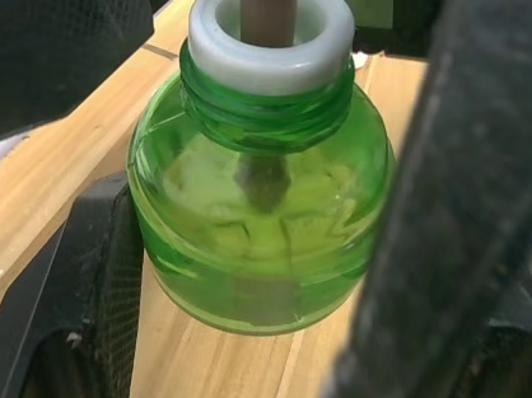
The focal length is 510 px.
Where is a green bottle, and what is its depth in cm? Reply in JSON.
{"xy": [262, 157], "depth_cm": 6.5}
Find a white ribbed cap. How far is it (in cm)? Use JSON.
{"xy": [274, 71], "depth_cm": 5.6}
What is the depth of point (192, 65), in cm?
6.3
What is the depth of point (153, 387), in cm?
21.7
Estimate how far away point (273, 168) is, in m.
0.07
